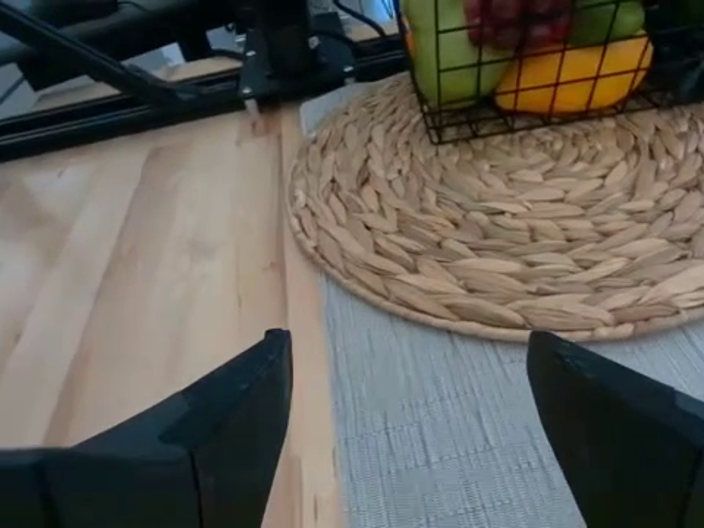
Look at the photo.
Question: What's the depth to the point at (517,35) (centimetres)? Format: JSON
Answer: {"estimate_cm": 30.9}

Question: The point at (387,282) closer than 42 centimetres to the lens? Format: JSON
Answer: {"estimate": true}

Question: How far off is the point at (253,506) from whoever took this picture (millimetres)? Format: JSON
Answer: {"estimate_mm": 81}

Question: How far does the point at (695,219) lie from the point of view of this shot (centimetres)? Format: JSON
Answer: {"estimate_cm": 27.6}

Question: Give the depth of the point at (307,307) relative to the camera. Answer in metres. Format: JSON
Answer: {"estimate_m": 0.299}

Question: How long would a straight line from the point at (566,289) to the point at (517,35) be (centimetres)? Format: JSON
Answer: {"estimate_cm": 17.3}

